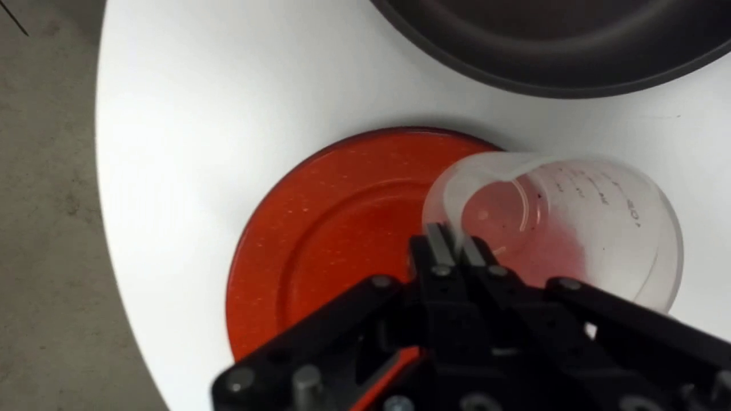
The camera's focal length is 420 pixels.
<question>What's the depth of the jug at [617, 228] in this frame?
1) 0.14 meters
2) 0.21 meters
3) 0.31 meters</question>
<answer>2</answer>
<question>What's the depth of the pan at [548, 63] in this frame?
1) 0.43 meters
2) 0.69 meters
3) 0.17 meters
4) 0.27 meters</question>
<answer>4</answer>
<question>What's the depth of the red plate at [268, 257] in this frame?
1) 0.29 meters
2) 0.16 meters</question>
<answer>1</answer>
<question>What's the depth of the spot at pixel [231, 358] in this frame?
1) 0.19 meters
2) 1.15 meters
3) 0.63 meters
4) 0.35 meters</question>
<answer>4</answer>
